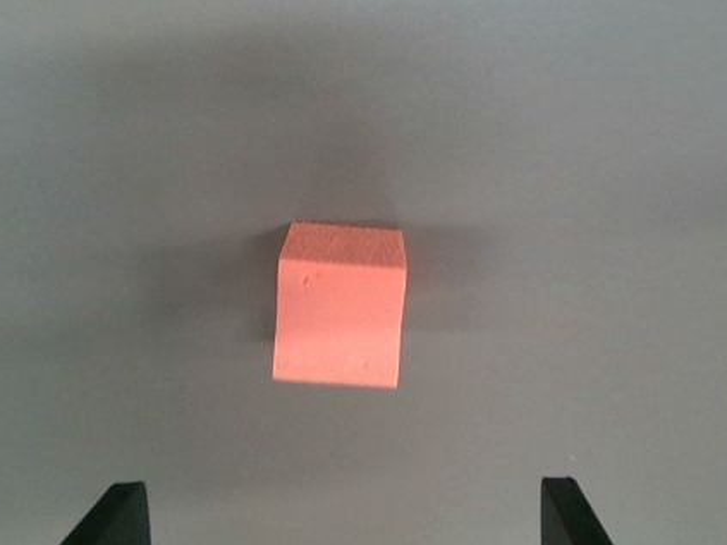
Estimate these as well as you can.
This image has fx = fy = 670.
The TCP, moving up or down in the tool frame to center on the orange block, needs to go three centimetres up.
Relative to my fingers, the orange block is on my left.
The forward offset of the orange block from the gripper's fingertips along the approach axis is sixteen centimetres.
